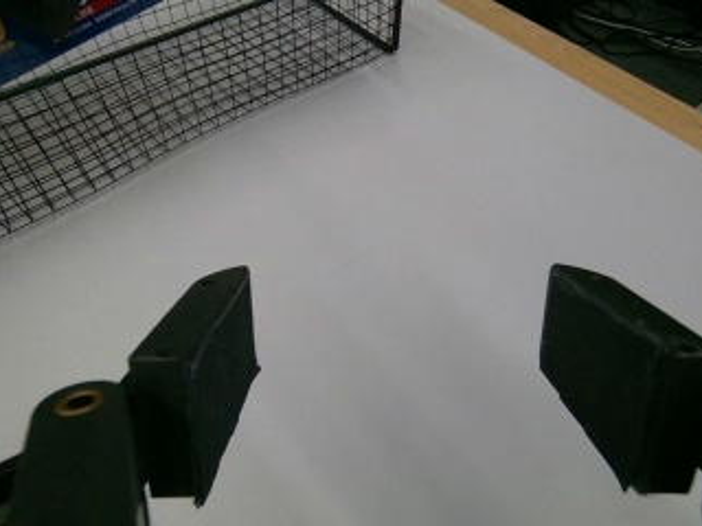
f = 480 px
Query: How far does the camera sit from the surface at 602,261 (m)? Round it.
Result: Along the camera's viewing axis, the surface at 602,261 is 0.28 metres out.
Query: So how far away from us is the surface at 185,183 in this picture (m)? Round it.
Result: The picture puts the surface at 185,183 at a depth of 0.31 metres.
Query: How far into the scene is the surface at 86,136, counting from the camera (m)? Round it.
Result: From where the picture was taken, the surface at 86,136 is about 0.33 metres away.
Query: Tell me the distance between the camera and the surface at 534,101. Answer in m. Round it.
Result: The depth of the surface at 534,101 is 0.36 metres.
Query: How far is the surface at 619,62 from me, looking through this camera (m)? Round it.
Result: The surface at 619,62 is at a depth of 1.47 metres.
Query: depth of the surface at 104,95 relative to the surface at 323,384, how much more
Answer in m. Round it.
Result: The depth gap between the surface at 323,384 and the farther surface at 104,95 is 0.12 metres.
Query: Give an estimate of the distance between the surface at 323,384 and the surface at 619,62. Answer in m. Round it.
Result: The distance from the surface at 323,384 to the surface at 619,62 is 1.65 metres.
